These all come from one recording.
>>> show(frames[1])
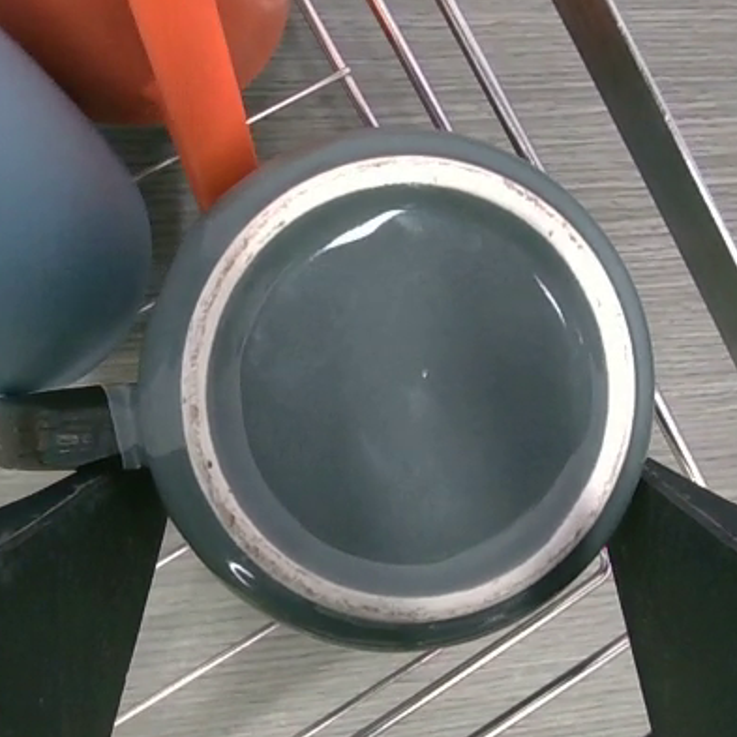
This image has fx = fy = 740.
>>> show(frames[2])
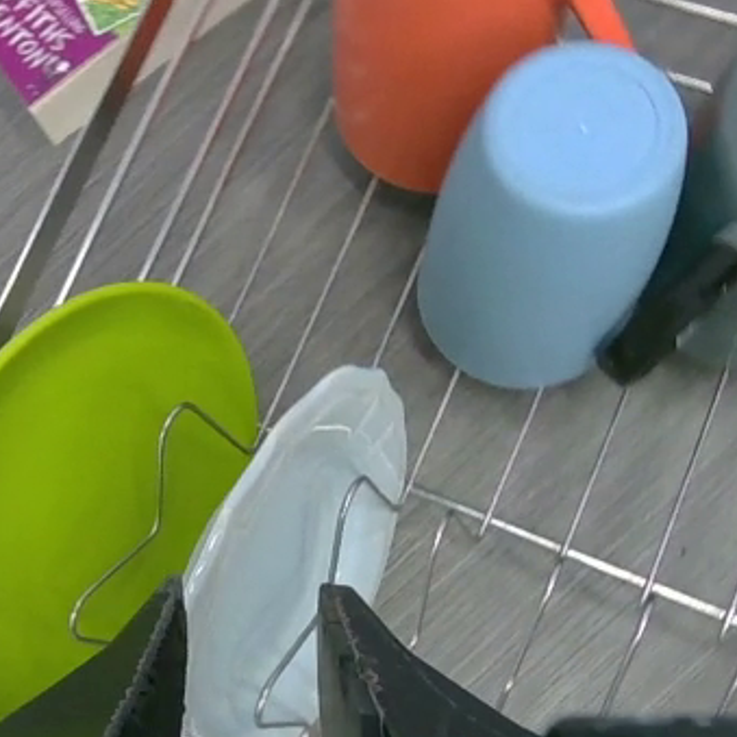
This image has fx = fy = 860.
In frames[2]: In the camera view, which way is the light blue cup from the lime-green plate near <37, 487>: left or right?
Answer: Right
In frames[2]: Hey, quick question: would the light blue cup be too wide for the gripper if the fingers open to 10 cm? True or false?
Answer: False
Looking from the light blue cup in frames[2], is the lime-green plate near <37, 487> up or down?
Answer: Down
